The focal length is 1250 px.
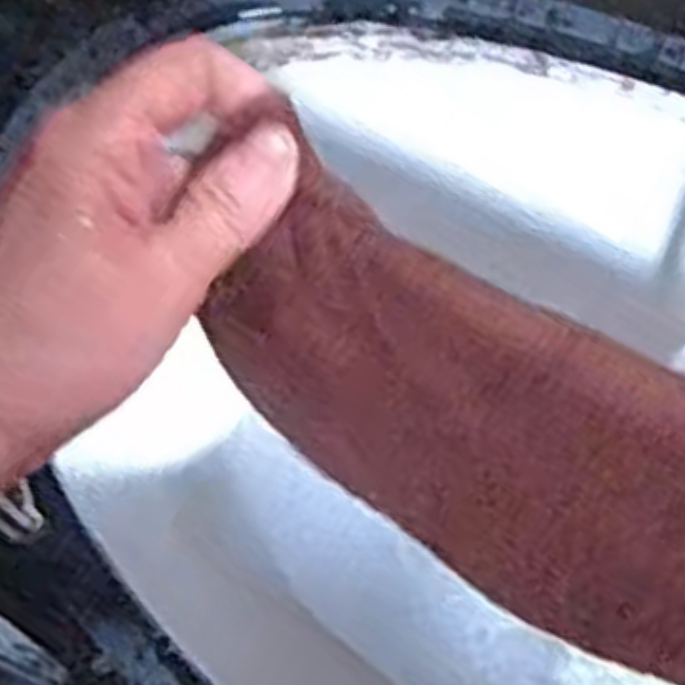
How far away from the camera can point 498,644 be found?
0.581 metres

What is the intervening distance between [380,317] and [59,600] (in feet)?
0.496

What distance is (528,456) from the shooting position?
0.378m

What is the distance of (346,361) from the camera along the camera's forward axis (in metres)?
0.368

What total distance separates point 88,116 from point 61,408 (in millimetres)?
70

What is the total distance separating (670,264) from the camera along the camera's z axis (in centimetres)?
57.8

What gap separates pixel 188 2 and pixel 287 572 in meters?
0.252

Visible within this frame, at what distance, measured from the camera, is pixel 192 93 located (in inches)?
12.52

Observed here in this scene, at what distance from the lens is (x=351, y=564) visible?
0.582 m

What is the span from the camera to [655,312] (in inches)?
22.82

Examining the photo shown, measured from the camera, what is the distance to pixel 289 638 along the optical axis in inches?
21.92

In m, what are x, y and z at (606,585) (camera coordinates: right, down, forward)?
(0.081, 0.074, 0.388)

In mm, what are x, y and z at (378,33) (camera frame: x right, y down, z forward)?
(16, -132, 526)

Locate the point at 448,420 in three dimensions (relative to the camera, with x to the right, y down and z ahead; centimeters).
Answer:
(3.2, 2.3, 37.7)

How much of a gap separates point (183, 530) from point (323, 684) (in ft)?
0.292

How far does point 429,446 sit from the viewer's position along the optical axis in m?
0.384
